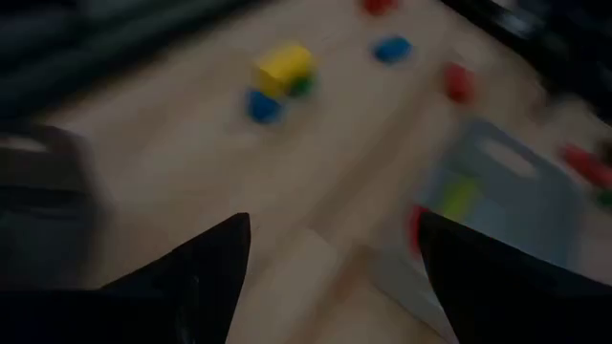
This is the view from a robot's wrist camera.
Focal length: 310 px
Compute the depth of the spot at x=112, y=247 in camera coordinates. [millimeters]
It's 246 mm away.

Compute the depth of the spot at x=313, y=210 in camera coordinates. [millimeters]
It's 309 mm away.

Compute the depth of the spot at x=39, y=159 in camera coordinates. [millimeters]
It's 225 mm away.

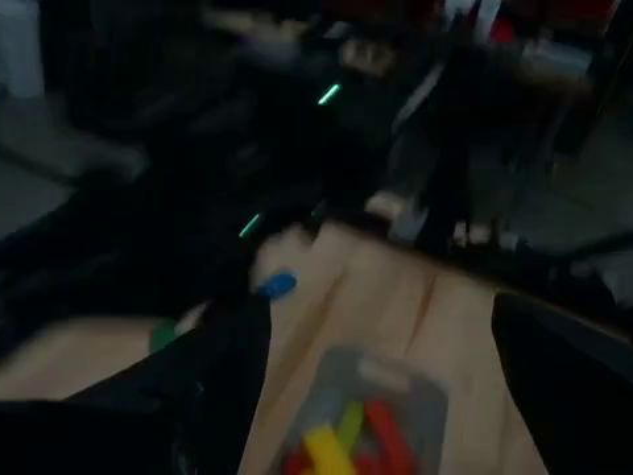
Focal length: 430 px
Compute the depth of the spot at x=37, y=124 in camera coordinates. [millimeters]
It's 2868 mm away.

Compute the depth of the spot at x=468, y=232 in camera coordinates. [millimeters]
It's 834 mm away.

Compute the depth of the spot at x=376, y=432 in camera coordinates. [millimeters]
It's 444 mm away.

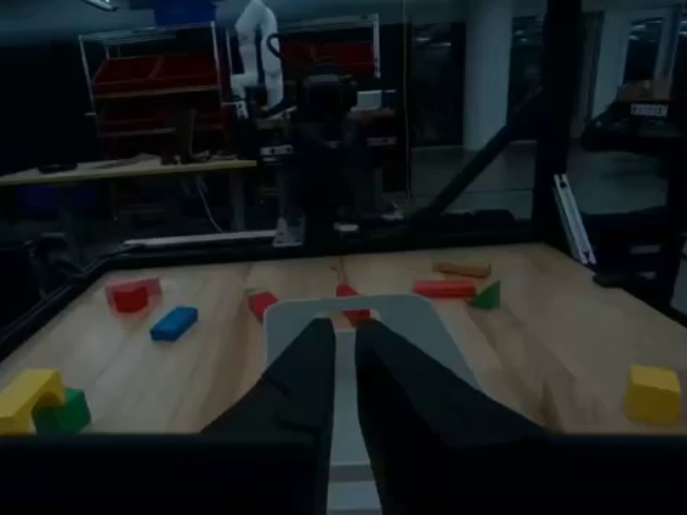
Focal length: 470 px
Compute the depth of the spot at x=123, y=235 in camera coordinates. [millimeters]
It's 3567 mm away.

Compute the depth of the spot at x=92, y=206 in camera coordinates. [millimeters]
It's 3522 mm away.

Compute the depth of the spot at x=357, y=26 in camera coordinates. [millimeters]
It's 4309 mm away.

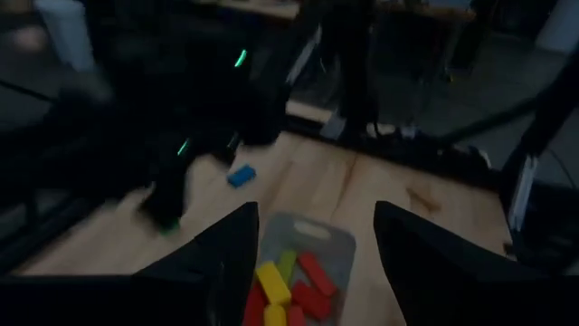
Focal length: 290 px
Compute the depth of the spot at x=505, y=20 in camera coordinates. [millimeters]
It's 4459 mm away.

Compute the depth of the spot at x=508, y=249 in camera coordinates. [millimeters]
It's 538 mm away.

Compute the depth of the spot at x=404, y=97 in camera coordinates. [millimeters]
It's 3144 mm away.

